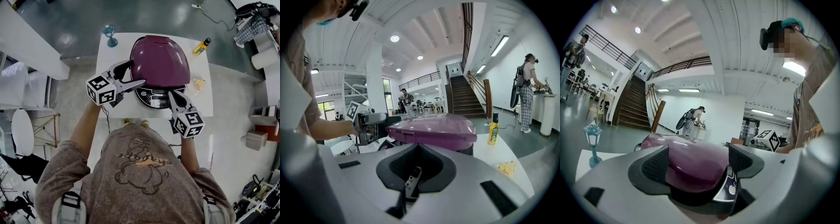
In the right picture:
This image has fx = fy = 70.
Q1. Find the distance between point (687, 78) and the camera.
A. 1.1 meters B. 2.3 meters
A1. B.

Q2. Any idea how far point (749, 98) is from point (687, 78)?
A. 2.8 meters B. 5.6 meters
A2. A.

Q3. what is distance of point (749, 98) to the camera
A. 9.8 meters B. 4.0 meters C. 6.3 meters D. 2.6 meters
A3. D.

Q4. Which is closer to the camera if you compare point (641, 116) and point (721, 60)?
A. point (721, 60) B. point (641, 116)
A4. A.

